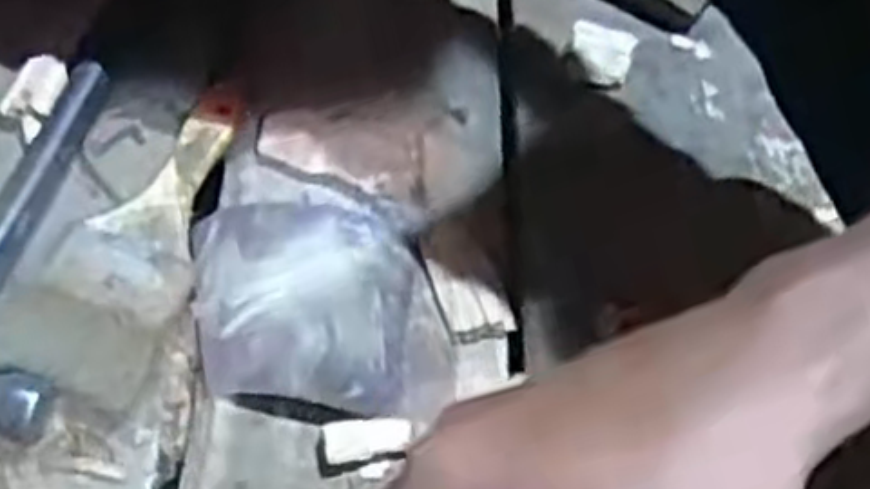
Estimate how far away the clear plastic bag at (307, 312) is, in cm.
58.0
